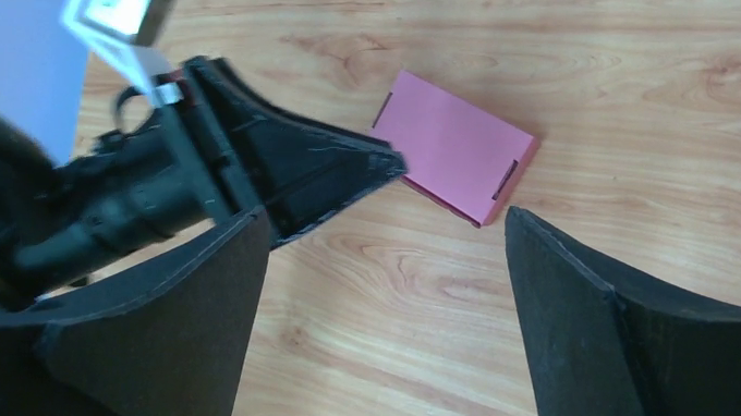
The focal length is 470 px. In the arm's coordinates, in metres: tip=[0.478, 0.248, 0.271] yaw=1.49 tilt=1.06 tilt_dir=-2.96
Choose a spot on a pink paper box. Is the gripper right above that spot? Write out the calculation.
Pink paper box: at (466, 151)
Where the gripper would land: (516, 220)
Gap right in the image ≈ -0.032 m
Gap up in the image ≈ 0.055 m
Image right, in the arm's axes = (cos(yaw), sin(yaw)) = (cos(1.49), sin(1.49)) = (0.081, 0.997)
Image up, in the arm's axes = (-sin(yaw), cos(yaw)) = (-0.997, 0.081)
Move = gap right * image right + gap up * image up = -0.032 * (0.081, 0.997) + 0.055 * (-0.997, 0.081) = (-0.057, -0.027) m
Goal = tip + move = (0.478, 0.248) + (-0.057, -0.027) = (0.421, 0.221) m
Distance to move = sqrt((-0.057)^2 + (-0.027)^2) = 0.063 m
Lined up (within 0.02 m)? 0.063 >= 0.02, so no
